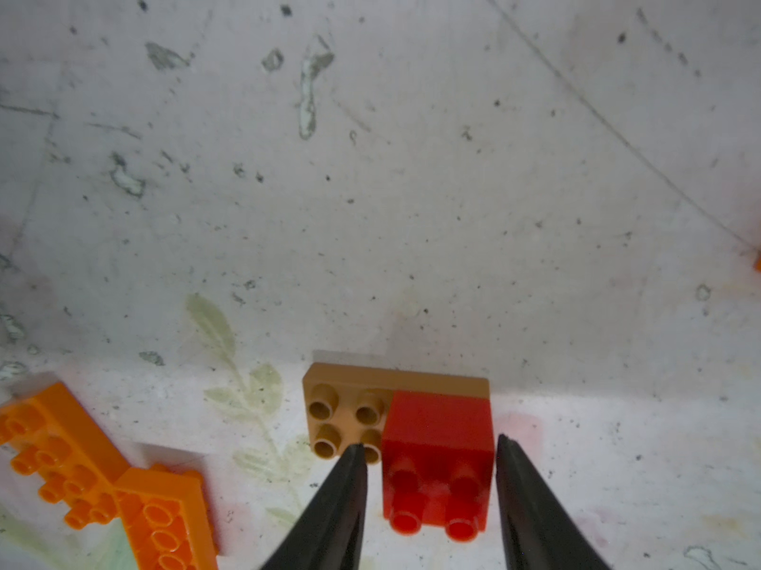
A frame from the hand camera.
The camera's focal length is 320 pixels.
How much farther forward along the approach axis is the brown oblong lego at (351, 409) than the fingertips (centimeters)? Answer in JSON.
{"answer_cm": 1.6}
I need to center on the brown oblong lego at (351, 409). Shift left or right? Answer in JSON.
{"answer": "left"}
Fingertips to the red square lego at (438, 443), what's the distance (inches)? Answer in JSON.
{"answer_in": 0.4}
